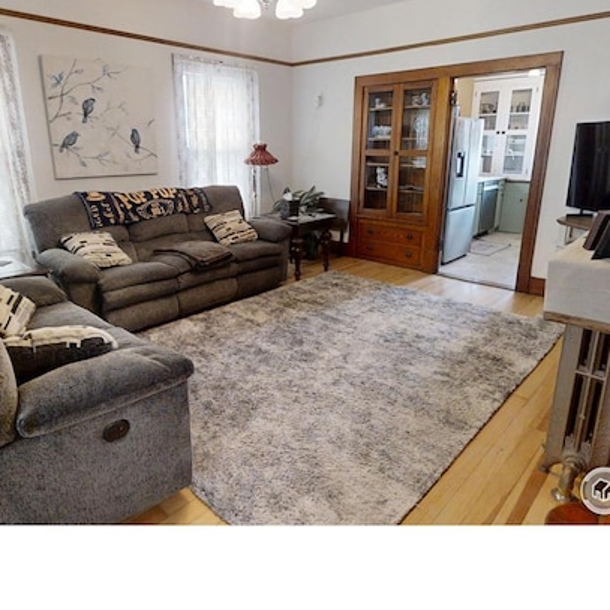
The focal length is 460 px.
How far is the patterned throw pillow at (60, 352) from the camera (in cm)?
158.8
